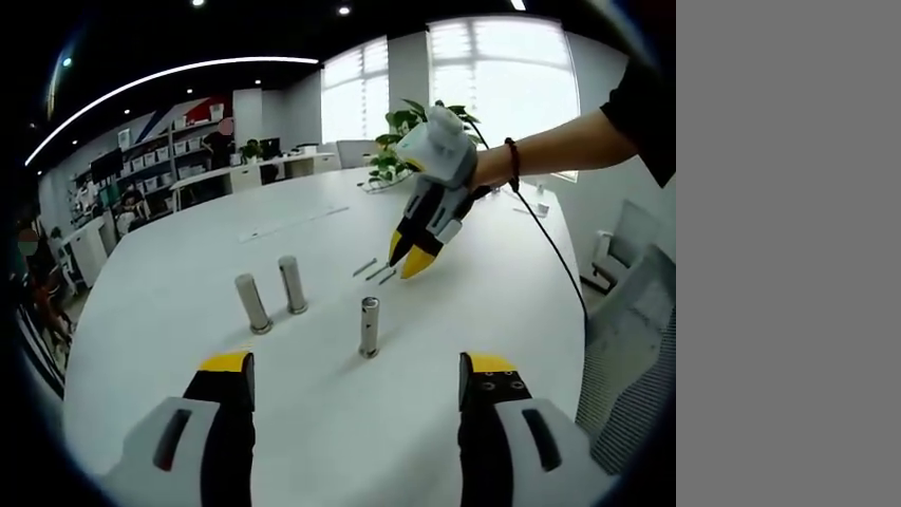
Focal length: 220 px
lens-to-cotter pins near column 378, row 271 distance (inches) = 12.4
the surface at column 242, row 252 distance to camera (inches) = 15.0
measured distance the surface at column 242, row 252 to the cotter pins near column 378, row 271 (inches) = 9.9
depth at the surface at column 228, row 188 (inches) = 101.4
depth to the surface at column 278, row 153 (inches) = 134.0
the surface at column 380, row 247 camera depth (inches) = 15.0
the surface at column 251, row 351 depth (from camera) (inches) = 7.7
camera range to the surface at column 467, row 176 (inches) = 8.1
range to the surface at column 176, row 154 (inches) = 129.5
